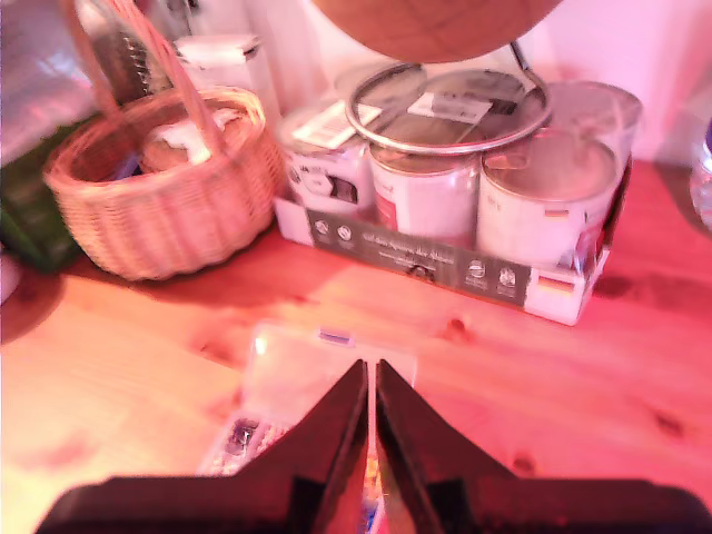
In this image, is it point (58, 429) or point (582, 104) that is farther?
point (582, 104)

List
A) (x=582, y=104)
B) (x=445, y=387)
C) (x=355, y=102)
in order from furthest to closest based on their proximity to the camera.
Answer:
1. (x=355, y=102)
2. (x=582, y=104)
3. (x=445, y=387)

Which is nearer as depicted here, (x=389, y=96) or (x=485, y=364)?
(x=485, y=364)

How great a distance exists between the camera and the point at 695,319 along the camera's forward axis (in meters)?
0.411

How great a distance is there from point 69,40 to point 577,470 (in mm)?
587

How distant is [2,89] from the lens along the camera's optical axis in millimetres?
469

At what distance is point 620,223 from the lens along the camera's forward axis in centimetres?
50.9

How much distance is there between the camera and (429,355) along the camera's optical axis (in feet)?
1.355

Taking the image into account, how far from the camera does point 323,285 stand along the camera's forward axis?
1.603ft

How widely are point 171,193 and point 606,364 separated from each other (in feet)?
1.251

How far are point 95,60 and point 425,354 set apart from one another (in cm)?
43.3

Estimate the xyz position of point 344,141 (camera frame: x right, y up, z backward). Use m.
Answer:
(-0.017, 0.114, -0.446)

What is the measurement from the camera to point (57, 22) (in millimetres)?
491

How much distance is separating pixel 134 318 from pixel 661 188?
0.559 m

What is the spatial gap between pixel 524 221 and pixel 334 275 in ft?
0.641

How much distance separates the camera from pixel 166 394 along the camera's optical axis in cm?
41.3

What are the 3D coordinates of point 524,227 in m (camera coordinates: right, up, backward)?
(0.122, 0.032, -0.383)

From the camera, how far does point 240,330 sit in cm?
45.6

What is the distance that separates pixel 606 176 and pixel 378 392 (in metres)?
0.323

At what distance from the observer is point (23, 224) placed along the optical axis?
49.6 centimetres

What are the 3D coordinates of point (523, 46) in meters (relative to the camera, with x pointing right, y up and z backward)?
(0.176, 0.246, -0.557)

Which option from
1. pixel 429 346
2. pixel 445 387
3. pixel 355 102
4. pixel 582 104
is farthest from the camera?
pixel 355 102

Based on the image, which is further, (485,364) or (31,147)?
(31,147)
